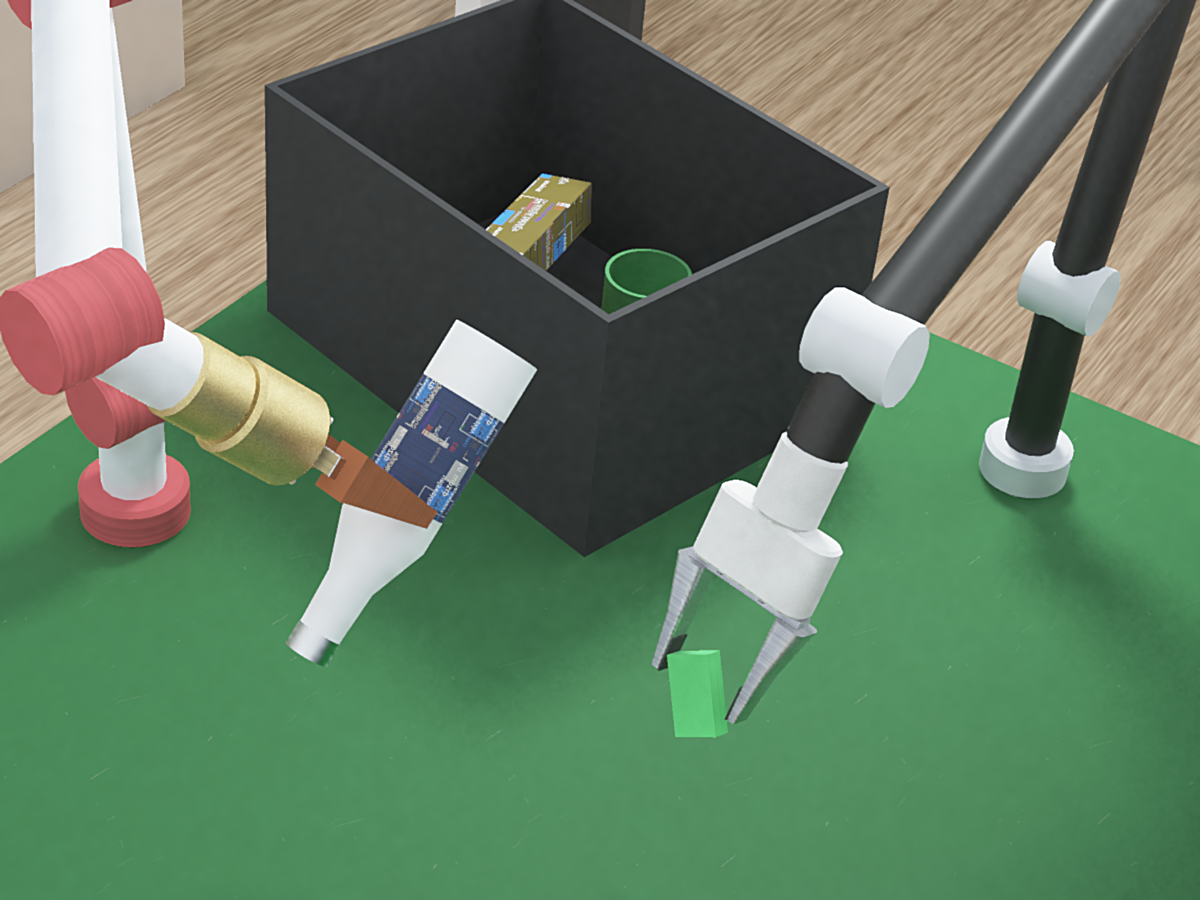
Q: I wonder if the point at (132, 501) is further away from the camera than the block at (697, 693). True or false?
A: true
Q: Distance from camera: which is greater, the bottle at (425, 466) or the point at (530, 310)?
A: point at (530, 310)
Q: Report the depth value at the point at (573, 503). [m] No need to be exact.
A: 1.7
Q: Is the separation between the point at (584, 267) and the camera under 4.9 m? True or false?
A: true
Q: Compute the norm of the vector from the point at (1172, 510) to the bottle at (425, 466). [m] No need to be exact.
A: 0.7
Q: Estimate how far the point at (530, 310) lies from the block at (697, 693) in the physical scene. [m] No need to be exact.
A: 0.3
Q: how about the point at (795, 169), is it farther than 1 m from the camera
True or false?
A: true
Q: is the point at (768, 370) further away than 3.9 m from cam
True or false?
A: false
